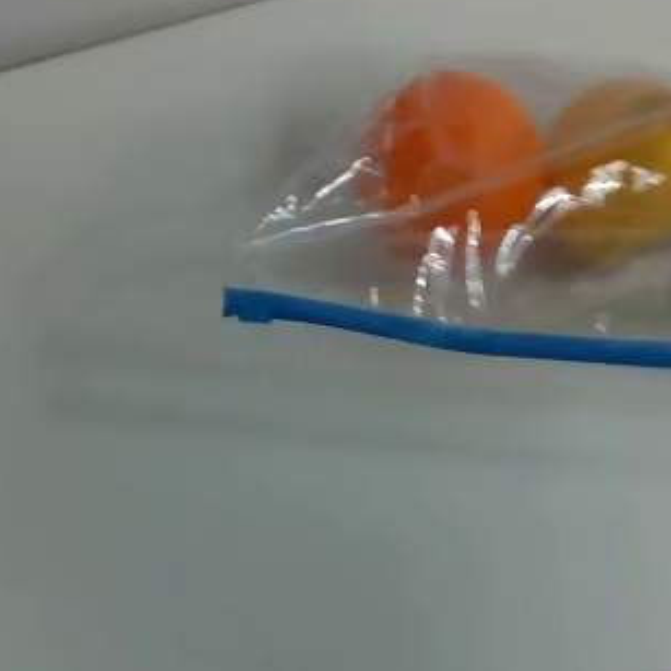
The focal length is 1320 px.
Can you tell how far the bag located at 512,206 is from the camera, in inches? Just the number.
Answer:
20.9
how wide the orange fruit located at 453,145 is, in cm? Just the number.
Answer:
5.9
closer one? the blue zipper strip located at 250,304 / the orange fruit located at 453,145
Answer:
blue zipper strip
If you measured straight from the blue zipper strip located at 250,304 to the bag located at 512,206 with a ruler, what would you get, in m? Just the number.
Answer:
0.146
